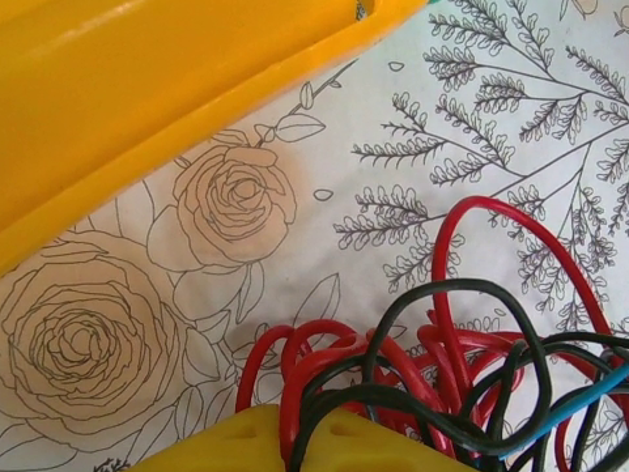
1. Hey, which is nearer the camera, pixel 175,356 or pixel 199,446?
pixel 199,446
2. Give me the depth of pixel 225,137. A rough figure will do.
11 centimetres
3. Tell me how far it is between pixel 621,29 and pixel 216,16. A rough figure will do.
14 centimetres
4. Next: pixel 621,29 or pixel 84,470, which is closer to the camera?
pixel 84,470
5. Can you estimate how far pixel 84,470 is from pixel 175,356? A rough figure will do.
3 centimetres
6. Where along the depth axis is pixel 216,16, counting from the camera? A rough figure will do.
7 centimetres
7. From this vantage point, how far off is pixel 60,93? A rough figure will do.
6 centimetres
